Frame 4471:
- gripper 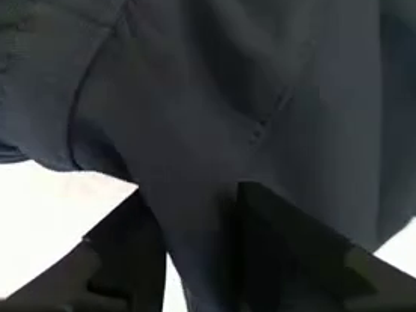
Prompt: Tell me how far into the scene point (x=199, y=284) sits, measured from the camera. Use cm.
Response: 10

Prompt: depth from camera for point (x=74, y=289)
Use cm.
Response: 6

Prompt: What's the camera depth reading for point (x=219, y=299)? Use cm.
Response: 10

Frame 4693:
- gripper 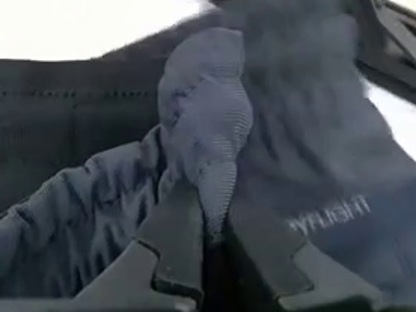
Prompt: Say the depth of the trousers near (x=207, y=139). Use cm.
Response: 10

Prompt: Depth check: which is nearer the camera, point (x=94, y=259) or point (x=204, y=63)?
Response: point (x=204, y=63)

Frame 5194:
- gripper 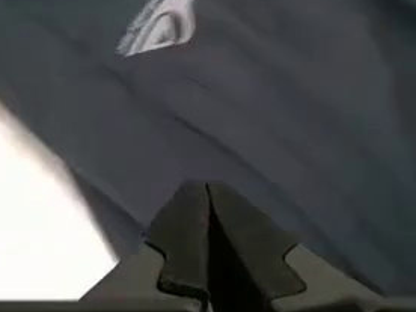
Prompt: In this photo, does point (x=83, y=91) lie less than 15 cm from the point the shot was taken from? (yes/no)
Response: no

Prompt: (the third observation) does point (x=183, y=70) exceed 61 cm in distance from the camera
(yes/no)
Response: no

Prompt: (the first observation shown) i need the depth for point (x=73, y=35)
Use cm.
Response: 10

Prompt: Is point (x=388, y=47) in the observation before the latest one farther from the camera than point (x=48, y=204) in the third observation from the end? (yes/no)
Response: yes

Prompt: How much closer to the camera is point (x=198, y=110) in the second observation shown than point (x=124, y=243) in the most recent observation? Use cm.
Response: 11

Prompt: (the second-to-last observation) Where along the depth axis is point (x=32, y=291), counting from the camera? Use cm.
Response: 13

